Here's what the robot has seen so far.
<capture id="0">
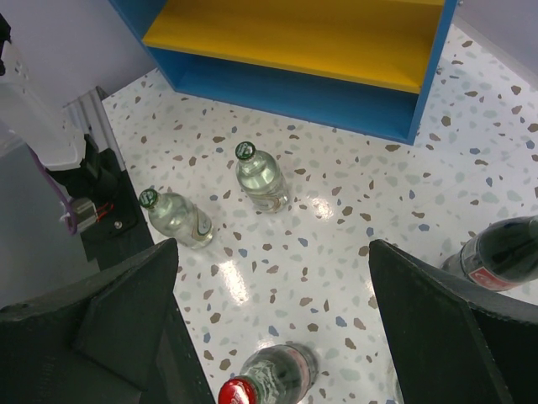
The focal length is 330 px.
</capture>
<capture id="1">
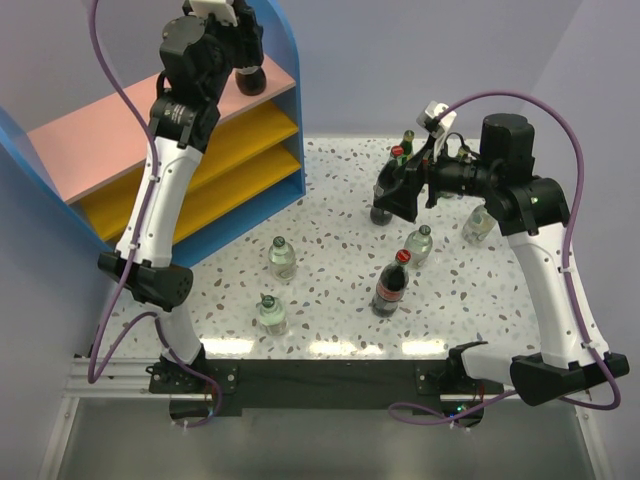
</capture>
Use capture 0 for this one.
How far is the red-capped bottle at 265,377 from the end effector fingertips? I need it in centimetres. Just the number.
17.1
